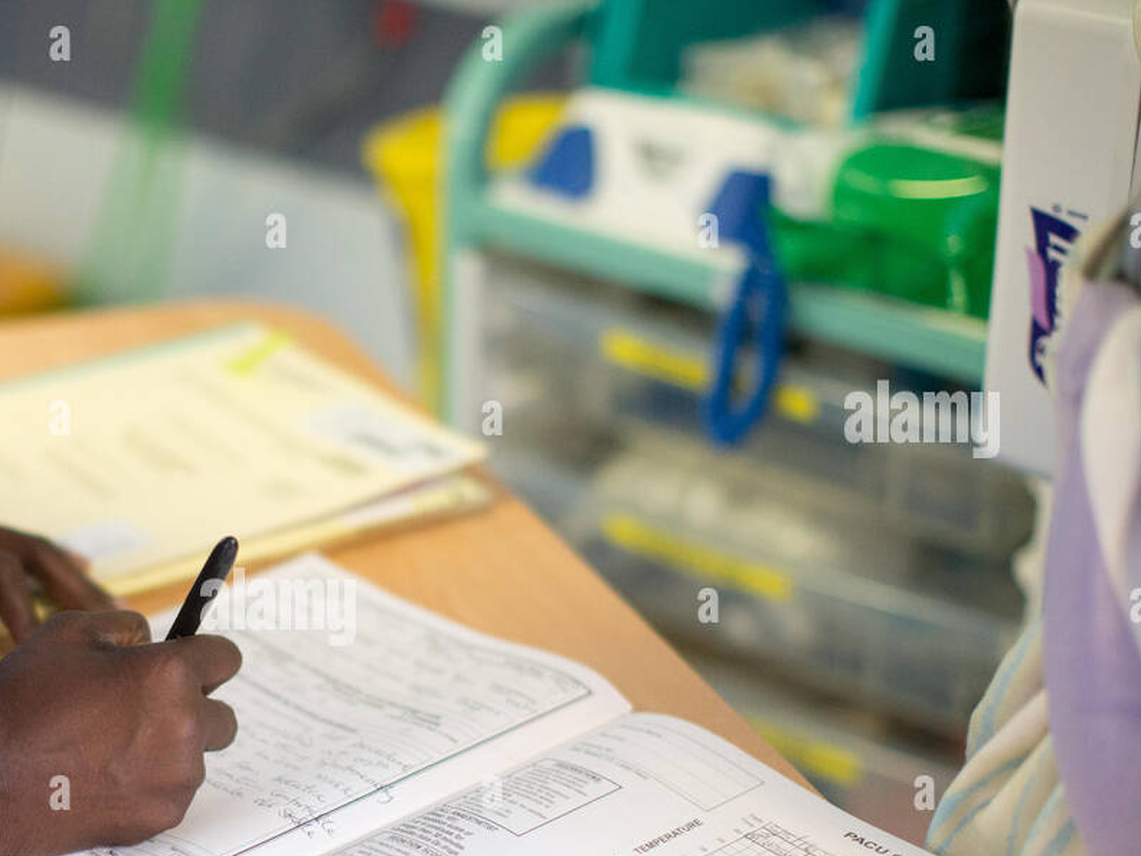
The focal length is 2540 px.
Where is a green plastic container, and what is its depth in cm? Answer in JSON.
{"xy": [901, 228], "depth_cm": 153.7}
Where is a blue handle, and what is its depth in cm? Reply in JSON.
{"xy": [746, 311], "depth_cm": 165.3}
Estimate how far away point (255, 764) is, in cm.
101.5
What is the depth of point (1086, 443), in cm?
84.3
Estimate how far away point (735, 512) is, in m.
1.819
